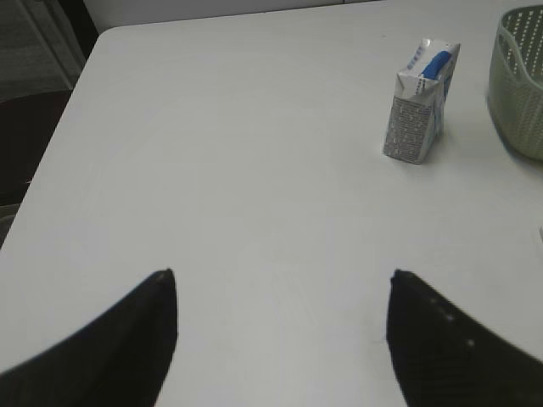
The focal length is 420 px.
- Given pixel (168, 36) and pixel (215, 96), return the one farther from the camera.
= pixel (168, 36)
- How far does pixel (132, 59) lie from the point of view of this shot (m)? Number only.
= 0.595
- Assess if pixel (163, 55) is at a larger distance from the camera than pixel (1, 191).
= no
